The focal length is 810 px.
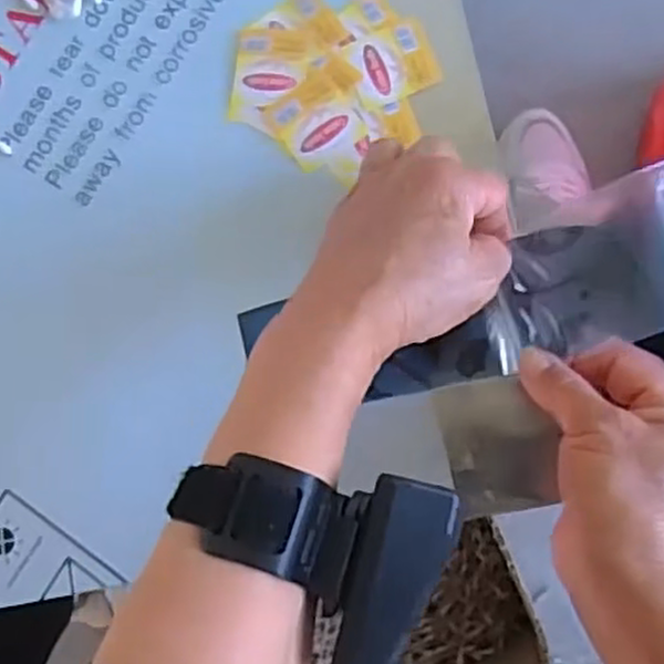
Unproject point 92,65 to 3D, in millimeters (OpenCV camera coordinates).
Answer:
(-133, -148, 447)

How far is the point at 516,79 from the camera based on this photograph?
0.88m

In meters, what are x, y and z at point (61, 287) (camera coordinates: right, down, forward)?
(-0.145, -0.024, 0.432)

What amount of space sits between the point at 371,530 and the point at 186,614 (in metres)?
0.07

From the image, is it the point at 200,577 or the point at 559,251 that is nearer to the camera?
the point at 200,577

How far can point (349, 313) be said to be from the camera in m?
0.30

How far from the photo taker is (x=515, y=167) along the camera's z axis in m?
0.79

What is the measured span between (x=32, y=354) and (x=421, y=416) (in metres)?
0.21

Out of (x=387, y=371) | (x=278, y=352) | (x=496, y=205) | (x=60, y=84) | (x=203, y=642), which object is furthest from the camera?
(x=60, y=84)

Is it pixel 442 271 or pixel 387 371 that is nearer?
pixel 442 271

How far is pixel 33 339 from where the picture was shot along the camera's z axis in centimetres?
43.2

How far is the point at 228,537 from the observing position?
10.47 inches

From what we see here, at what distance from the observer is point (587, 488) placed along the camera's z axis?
0.32 m

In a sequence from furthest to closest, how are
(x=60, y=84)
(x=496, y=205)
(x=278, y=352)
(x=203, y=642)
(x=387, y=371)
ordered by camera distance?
(x=60, y=84), (x=387, y=371), (x=496, y=205), (x=278, y=352), (x=203, y=642)

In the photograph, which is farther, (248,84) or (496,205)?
(248,84)

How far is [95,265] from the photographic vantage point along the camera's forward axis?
43.0 centimetres

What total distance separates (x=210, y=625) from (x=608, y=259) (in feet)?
0.75

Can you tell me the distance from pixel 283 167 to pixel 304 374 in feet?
0.54

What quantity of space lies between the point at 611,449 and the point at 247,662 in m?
0.16

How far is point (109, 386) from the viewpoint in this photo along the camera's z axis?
423 millimetres

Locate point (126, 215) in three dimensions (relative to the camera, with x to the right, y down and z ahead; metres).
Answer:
(-0.110, -0.063, 0.433)

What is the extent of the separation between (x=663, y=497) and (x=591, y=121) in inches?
24.40

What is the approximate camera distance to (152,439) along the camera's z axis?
16.39 inches
